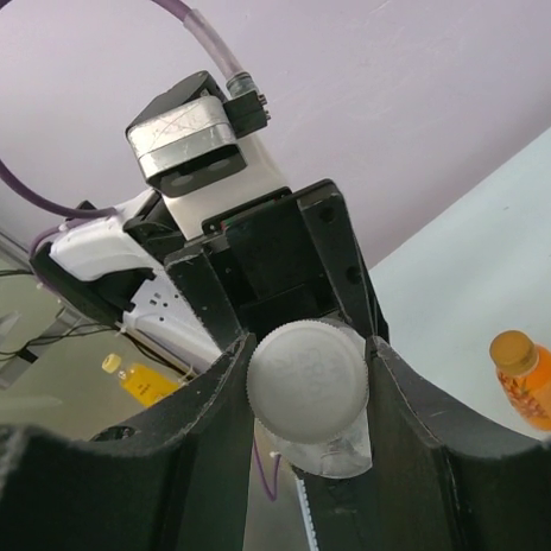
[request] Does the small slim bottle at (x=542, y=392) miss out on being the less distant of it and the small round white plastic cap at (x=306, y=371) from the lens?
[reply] yes
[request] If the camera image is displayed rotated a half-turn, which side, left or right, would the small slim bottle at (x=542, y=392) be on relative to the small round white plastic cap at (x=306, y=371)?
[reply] left
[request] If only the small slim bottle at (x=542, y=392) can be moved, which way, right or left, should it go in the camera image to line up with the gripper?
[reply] left
